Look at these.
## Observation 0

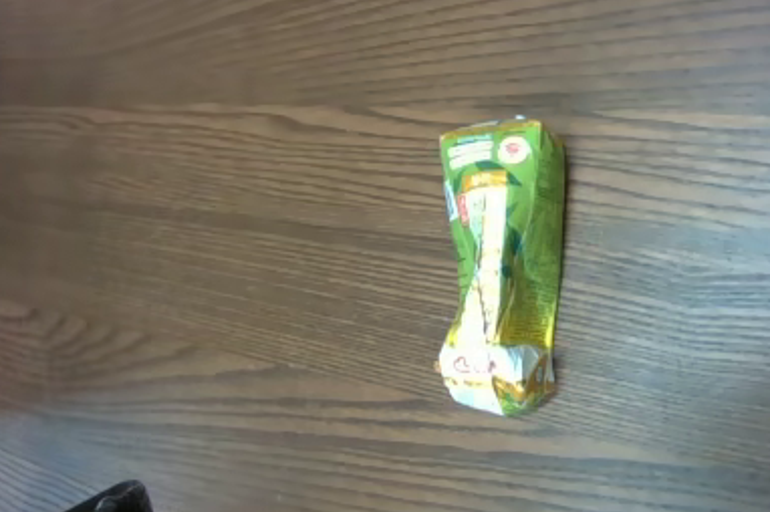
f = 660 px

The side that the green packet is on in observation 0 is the right.
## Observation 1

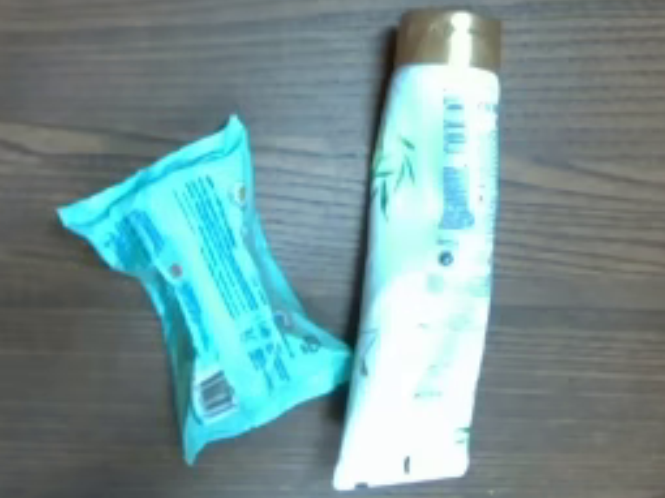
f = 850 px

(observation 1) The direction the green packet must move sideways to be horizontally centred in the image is right.
